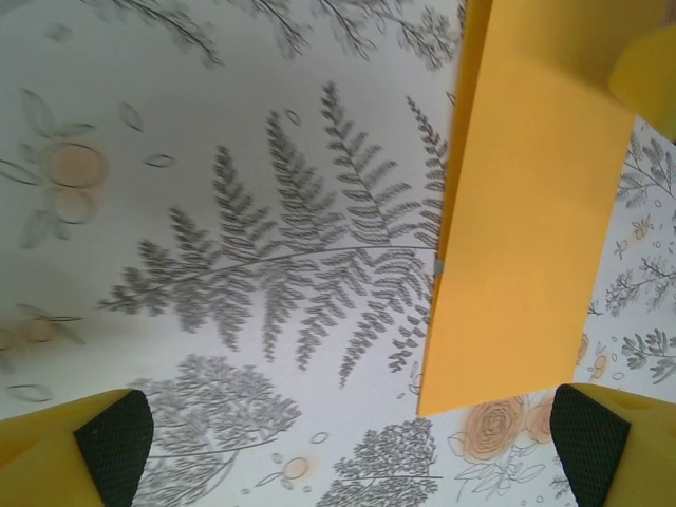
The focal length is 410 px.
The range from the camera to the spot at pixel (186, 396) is 12.6 centimetres.
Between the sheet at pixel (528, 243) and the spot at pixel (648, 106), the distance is 6.5 centimetres.
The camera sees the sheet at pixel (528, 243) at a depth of 17.1 centimetres.
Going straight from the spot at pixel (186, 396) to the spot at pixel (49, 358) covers 3.8 centimetres.
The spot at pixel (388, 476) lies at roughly 17.1 centimetres from the camera.
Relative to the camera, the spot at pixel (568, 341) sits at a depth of 19.9 centimetres.
